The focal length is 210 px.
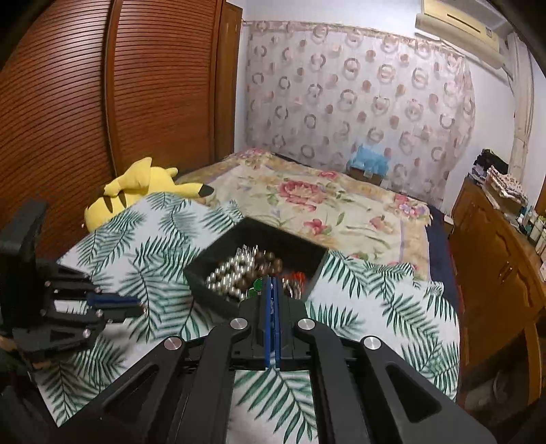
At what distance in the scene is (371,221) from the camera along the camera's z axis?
0.941 m

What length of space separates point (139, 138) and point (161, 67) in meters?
0.399

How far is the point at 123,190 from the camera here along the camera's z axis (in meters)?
0.619

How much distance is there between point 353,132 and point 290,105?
67.3cm

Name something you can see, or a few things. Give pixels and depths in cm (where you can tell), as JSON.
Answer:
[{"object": "green-bead chain", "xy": [256, 285]}, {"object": "floral bed", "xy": [324, 202], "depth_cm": 105.4}, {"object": "yellow plush toy", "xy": [137, 188], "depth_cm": 63.3}, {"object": "wooden slatted wardrobe", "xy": [102, 102]}]

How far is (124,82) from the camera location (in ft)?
1.934

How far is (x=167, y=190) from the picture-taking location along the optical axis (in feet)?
2.375

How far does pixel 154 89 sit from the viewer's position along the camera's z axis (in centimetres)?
75.7

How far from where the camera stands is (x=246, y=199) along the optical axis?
3.323 ft

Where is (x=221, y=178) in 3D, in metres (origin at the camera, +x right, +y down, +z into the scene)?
(-0.273, -0.278, 1.091)

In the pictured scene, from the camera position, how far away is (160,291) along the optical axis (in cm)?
25.3

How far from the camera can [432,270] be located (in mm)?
686

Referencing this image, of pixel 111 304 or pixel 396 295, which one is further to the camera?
pixel 396 295

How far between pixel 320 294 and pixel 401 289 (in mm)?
137

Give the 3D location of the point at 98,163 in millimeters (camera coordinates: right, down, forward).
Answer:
(-802, -307, 686)

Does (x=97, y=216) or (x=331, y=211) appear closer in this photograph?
(x=97, y=216)

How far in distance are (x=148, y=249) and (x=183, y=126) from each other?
40.14 inches

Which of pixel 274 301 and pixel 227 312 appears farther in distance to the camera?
pixel 227 312
